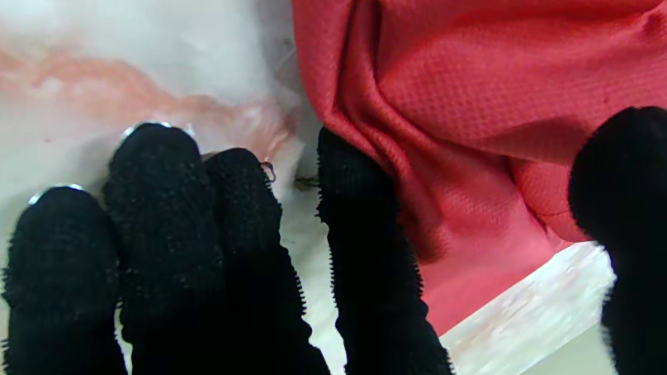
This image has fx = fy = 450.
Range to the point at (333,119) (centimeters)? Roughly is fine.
11cm
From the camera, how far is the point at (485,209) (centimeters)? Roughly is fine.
14cm
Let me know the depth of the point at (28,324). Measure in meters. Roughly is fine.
0.08m
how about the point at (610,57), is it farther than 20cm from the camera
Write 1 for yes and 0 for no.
0
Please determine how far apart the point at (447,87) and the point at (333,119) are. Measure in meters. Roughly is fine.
0.03m
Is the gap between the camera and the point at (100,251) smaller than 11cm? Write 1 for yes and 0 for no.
1
